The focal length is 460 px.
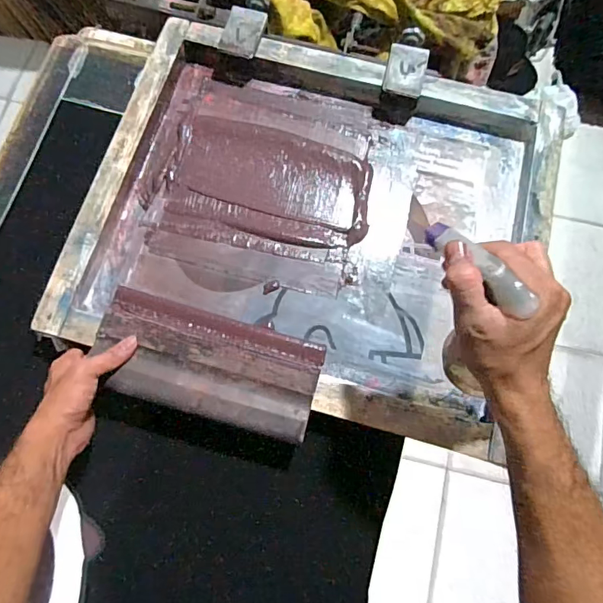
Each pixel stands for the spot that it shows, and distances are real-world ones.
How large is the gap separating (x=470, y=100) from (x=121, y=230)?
491 millimetres

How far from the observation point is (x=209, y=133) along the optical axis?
0.63 m

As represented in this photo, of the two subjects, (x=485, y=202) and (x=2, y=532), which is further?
(x=485, y=202)

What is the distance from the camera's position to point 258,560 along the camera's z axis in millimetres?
540

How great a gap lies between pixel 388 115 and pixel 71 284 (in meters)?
0.47

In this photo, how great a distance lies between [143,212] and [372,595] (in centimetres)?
114.0

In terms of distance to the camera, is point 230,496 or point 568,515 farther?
point 230,496

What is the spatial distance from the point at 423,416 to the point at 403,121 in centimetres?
39.5

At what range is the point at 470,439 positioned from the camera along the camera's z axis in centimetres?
51.3

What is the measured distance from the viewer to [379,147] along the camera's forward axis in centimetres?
62.6

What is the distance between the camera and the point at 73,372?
1.509ft

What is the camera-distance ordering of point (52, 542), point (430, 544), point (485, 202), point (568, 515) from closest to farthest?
1. point (568, 515)
2. point (52, 542)
3. point (485, 202)
4. point (430, 544)

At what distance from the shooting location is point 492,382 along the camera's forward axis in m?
0.33

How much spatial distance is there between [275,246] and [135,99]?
273mm

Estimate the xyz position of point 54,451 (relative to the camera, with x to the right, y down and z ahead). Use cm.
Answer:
(-22.7, 13.7, 42.7)

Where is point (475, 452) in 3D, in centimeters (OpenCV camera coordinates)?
(18.9, 16.3, 51.1)

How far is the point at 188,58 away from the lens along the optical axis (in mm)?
647

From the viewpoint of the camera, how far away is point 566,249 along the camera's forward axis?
1.33 meters

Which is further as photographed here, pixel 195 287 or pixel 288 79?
pixel 288 79

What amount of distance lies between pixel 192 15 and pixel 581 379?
1270 millimetres

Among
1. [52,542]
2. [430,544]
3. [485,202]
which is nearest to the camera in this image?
[52,542]

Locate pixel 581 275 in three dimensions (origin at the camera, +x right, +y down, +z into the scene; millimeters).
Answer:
(799, -76, 1316)

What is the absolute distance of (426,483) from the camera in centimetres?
126.8
